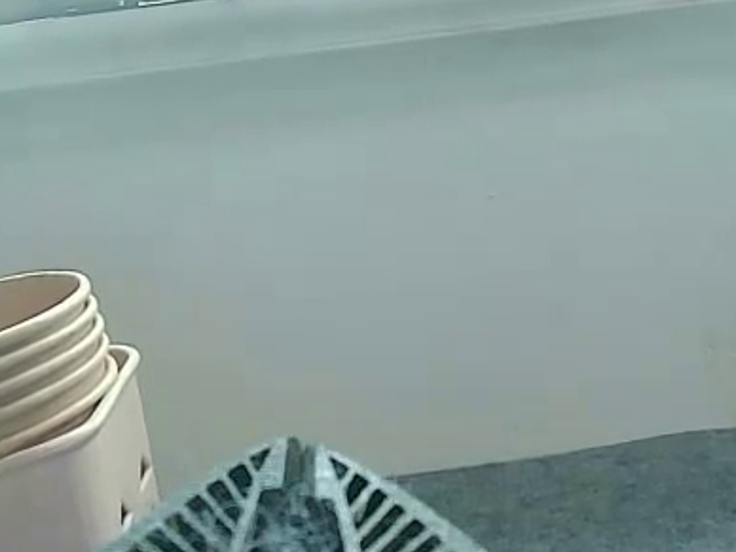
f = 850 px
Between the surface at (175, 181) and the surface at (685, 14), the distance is 0.27 m.
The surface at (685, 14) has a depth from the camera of 0.44 m.
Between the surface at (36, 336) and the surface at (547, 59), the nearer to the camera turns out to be the surface at (36, 336).
